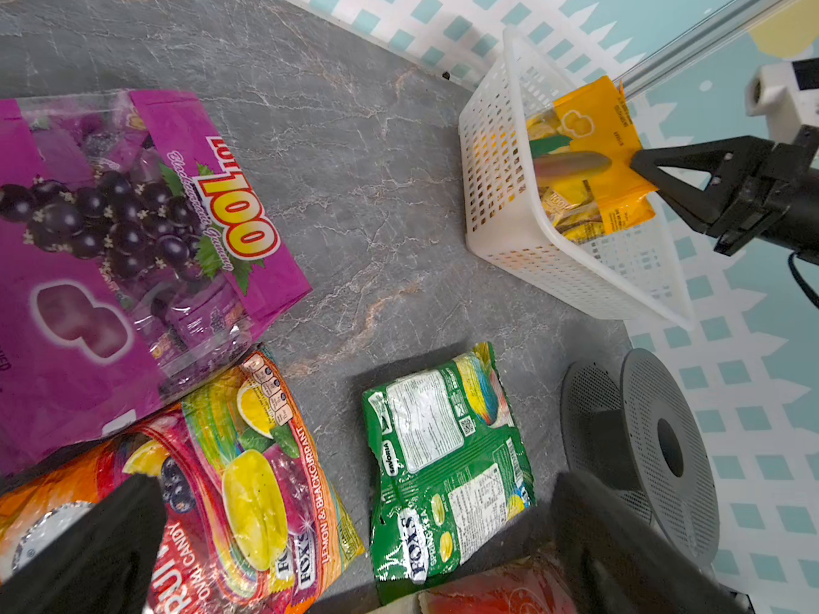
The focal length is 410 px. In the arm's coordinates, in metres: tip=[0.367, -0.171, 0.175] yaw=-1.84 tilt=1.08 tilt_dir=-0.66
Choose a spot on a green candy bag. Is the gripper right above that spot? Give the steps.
Green candy bag: pixel (441, 432)
Spot straight below the gripper: (183, 500)
Error right in the image ≈ 0.184 m
Error up in the image ≈ 0.043 m
Image right, in the arm's axes = (cos(yaw), sin(yaw)) = (cos(-1.84), sin(-1.84)) = (-0.266, -0.964)
Image up, in the arm's axes = (-sin(yaw), cos(yaw)) = (0.964, -0.266)
Move = error right × image right + error up × image up = 0.184 × (-0.266, -0.964) + 0.043 × (0.964, -0.266) = (-0.007, -0.189) m
Goal = tip + move = (0.367, -0.171) + (-0.007, -0.189) = (0.360, -0.360) m
Length of the move = √((-0.007)² + (-0.189)²) = 0.189 m
Lined up (within 0.02 m)? 0.189 ≥ 0.02, so no
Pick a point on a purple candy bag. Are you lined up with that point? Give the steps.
Purple candy bag: pixel (71, 239)
Spot straight below the gripper: (183, 500)
Error right in the image ≈ -0.073 m
Error up in the image ≈ 0.093 m
Image right, in the arm's axes = (cos(yaw), sin(yaw)) = (cos(-1.84), sin(-1.84)) = (-0.266, -0.964)
Image up, in the arm's axes = (-sin(yaw), cos(yaw)) = (0.964, -0.266)
Move = error right × image right + error up × image up = -0.073 × (-0.266, -0.964) + 0.093 × (0.964, -0.266) = (0.109, 0.046) m
Goal = tip + move = (0.367, -0.171) + (0.109, 0.046) = (0.476, -0.125) m
Length of the move = √(0.109² + 0.046²) = 0.118 m
Lined up (within 0.02 m)? 0.118 ≥ 0.02, so no
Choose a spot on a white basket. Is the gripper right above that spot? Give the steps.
White basket: pixel (616, 277)
Spot straight below the gripper: (183, 500)
Error right in the image ≈ 0.382 m
Error up in the image ≈ 0.190 m
Image right, in the arm's axes = (cos(yaw), sin(yaw)) = (cos(-1.84), sin(-1.84)) = (-0.266, -0.964)
Image up, in the arm's axes = (-sin(yaw), cos(yaw)) = (0.964, -0.266)
Move = error right × image right + error up × image up = 0.382 × (-0.266, -0.964) + 0.190 × (0.964, -0.266) = (0.082, -0.419) m
Goal = tip + move = (0.367, -0.171) + (0.082, -0.419) = (0.449, -0.590) m
Length of the move = √(0.082² + (-0.419)²) = 0.427 m
Lined up (within 0.02 m)? 0.427 ≥ 0.02, so no
